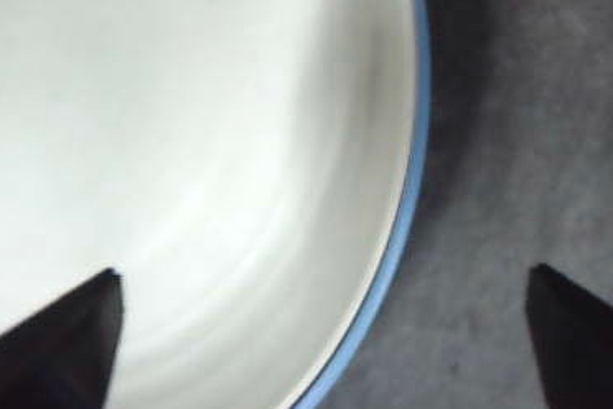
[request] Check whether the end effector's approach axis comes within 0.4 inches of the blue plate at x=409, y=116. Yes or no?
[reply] no
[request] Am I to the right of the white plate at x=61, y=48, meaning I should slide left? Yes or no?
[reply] yes
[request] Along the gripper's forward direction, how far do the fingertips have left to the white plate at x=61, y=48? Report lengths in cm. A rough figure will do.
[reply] about 8 centimetres
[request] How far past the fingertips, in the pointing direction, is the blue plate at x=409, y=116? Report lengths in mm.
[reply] about 30 millimetres
